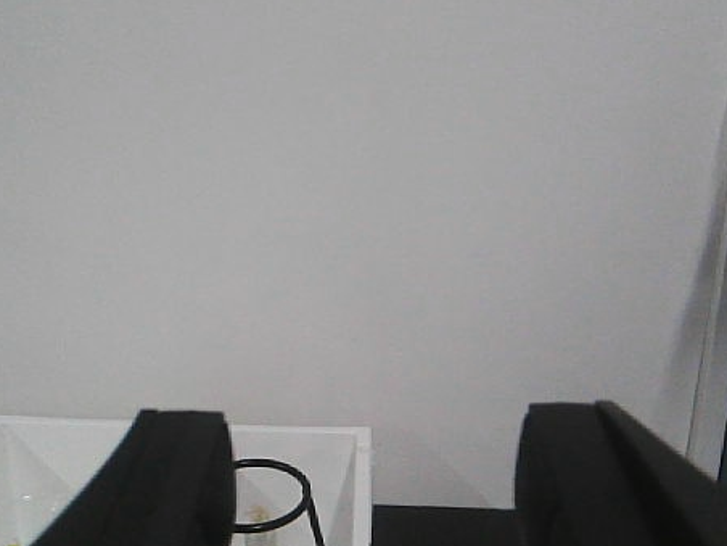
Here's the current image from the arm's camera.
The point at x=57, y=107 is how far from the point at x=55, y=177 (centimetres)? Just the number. 5.9
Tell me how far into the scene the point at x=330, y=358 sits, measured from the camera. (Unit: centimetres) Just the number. 71.3
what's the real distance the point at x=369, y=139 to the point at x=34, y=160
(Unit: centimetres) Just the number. 28.0
